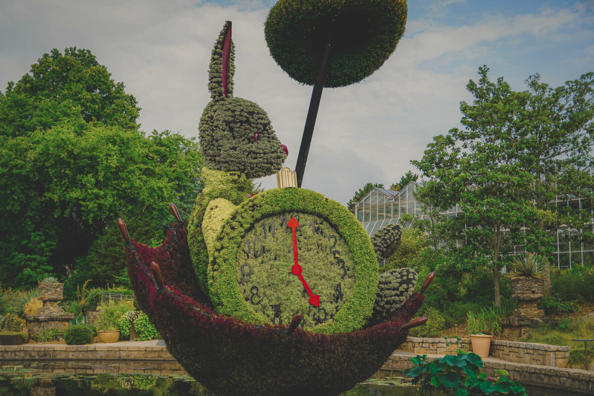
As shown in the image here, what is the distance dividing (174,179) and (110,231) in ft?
14.8

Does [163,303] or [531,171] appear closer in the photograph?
[163,303]

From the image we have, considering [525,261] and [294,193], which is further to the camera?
[525,261]

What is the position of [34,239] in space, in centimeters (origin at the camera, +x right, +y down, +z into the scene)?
(-1168, 184, 2075)

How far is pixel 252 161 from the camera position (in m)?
5.49

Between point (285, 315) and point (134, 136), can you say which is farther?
point (134, 136)

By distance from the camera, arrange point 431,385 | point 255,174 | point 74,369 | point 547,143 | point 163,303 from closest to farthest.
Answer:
point 163,303 → point 255,174 → point 431,385 → point 74,369 → point 547,143

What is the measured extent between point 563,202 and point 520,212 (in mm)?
5583

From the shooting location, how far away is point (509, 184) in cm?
1360

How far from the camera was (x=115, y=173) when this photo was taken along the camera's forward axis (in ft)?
69.9

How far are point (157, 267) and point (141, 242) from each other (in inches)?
682

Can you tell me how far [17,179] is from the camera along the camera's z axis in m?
20.4

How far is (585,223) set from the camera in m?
14.3

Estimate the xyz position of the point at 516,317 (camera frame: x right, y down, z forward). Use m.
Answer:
(5.42, 2.95, 11.48)

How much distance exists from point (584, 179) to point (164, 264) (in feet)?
42.4

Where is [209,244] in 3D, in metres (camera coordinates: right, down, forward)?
(-0.93, 0.50, 4.94)

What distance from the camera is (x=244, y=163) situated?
5.48 m

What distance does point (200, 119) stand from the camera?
5.81 m

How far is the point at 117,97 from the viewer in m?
25.0

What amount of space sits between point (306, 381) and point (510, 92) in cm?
1295

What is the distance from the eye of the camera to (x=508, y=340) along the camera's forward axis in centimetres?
1162

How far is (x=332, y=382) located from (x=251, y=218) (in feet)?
6.02

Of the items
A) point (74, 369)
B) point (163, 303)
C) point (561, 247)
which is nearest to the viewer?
point (163, 303)
